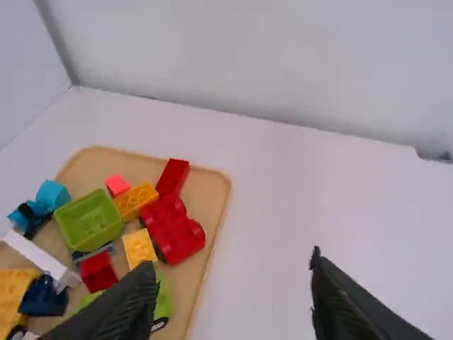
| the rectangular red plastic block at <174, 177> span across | 3.6 cm. |
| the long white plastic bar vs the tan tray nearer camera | The long white plastic bar. |
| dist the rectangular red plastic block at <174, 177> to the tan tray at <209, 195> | 6.0 cm. |
